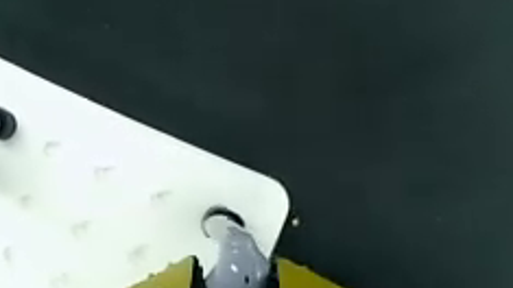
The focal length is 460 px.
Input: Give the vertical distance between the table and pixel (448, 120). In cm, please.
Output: 0.0 cm
